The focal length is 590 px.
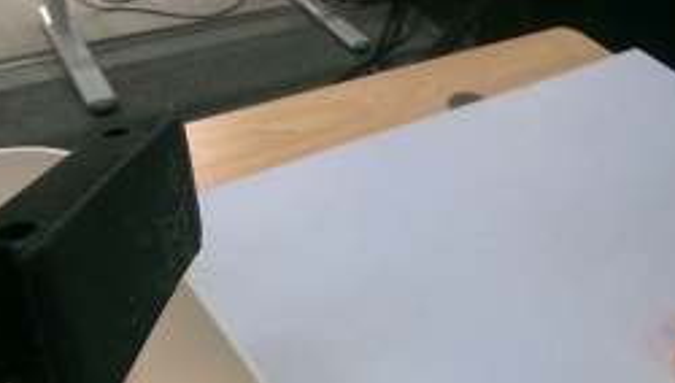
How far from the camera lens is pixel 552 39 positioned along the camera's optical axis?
70.0 centimetres

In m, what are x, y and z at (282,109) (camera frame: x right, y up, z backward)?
(-0.047, 0.074, -0.537)

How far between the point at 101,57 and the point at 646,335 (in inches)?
67.83

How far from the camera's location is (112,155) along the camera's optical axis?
0.270 ft

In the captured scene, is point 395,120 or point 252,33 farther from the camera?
point 252,33

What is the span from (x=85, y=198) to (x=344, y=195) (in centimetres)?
35.7

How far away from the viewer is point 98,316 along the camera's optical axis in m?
0.075

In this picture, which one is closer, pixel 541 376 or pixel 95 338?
pixel 95 338

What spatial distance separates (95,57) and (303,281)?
1.603 m

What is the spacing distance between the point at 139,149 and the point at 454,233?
0.342m

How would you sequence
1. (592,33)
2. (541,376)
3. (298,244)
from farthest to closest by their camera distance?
1. (592,33)
2. (298,244)
3. (541,376)

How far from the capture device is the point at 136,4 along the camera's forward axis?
2.022 metres

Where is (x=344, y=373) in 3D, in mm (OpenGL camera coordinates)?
(5, -99, -321)

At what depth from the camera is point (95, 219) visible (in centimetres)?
7.4

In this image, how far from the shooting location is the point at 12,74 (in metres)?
1.669

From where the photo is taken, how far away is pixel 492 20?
1687 millimetres

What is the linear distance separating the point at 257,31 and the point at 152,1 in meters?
0.373

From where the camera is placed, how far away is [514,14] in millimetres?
1645

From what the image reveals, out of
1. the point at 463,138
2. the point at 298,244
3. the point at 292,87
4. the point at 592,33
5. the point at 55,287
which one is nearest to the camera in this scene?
the point at 55,287

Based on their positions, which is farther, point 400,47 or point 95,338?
point 400,47

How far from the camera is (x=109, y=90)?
5.205 ft

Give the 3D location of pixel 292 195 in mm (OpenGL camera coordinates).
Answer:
(-30, -3, -424)

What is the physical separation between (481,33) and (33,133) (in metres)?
1.223
